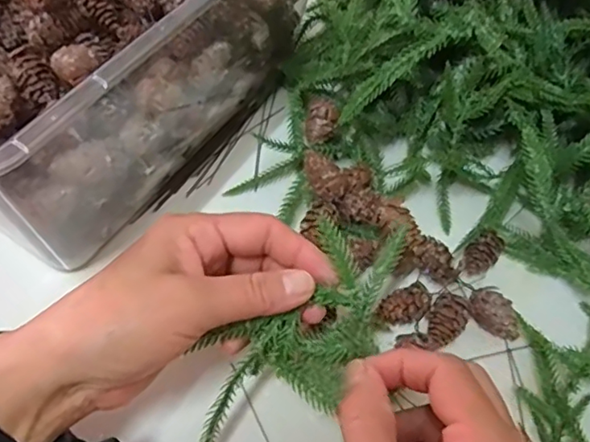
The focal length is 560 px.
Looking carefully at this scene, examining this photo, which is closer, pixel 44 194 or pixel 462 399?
pixel 462 399

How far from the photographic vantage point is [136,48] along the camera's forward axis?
250 millimetres

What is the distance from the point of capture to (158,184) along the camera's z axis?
1.221 ft

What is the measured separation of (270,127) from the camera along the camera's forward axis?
0.42 meters

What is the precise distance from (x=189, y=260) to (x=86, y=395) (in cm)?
7.1

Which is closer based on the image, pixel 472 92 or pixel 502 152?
pixel 472 92

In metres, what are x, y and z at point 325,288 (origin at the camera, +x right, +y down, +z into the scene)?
(0.014, 0.032, 0.264)

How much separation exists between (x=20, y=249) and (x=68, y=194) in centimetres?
8.6

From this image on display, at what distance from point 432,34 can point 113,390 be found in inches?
10.56

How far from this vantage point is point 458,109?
35.9 centimetres

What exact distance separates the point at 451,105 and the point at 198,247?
0.653 ft

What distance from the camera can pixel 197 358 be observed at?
12.98 inches

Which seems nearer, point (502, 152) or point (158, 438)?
point (158, 438)

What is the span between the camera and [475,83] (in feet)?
1.19

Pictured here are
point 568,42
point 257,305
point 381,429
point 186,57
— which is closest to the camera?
point 381,429

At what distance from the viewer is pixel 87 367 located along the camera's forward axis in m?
0.22

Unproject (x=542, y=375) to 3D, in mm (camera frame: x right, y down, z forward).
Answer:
(147, 92, 328)

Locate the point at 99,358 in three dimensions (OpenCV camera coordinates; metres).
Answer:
(-0.077, 0.054, 0.220)

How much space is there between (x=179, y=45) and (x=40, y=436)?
225mm

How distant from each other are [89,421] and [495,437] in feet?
0.70

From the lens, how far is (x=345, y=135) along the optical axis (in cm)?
39.7

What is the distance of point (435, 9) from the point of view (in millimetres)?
361

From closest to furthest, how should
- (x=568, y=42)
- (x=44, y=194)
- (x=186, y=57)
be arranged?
(x=44, y=194)
(x=186, y=57)
(x=568, y=42)
